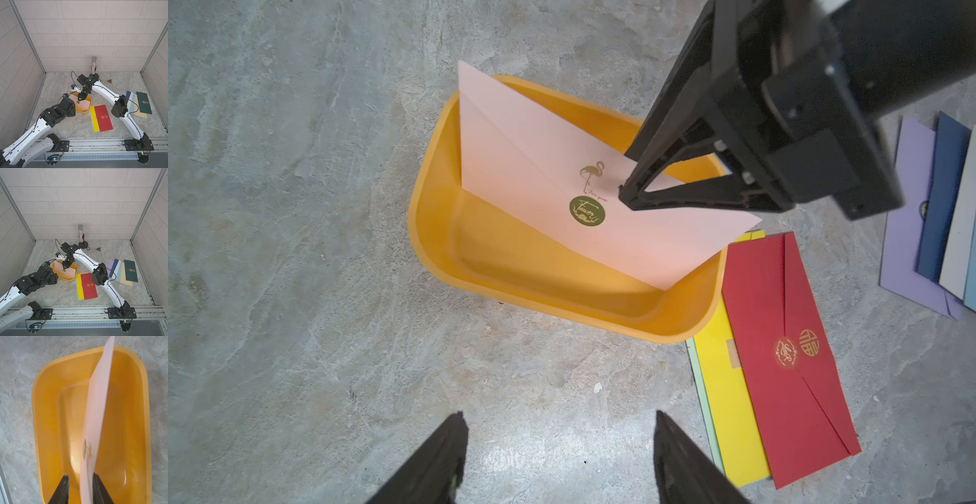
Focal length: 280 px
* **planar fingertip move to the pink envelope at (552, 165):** 0.01 meters left, then 0.05 meters up
